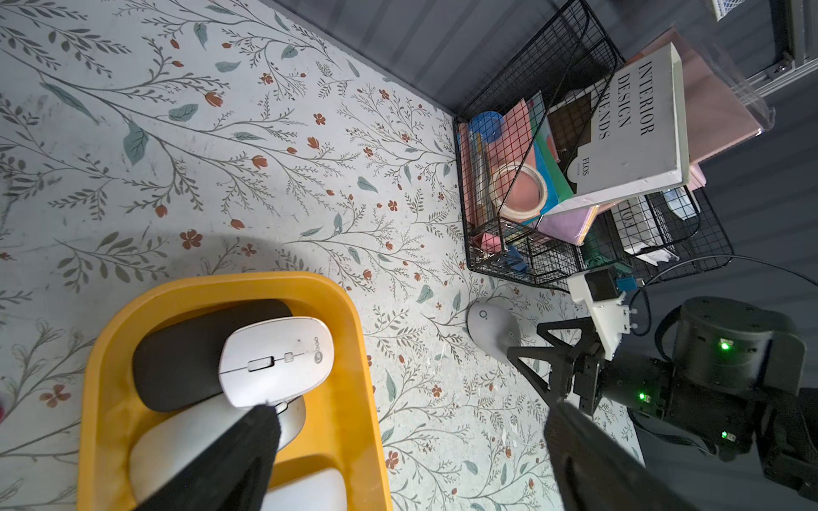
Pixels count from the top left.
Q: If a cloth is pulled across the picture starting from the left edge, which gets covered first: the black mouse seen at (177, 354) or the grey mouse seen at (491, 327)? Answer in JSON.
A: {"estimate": "the black mouse"}
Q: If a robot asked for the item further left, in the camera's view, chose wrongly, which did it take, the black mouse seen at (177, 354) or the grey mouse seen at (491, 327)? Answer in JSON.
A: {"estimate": "the grey mouse"}
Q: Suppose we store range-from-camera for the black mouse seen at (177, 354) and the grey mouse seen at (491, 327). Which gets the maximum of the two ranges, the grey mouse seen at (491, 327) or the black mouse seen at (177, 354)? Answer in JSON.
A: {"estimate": "the grey mouse"}
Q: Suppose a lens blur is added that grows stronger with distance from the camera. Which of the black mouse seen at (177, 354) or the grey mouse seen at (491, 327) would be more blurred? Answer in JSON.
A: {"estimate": "the grey mouse"}
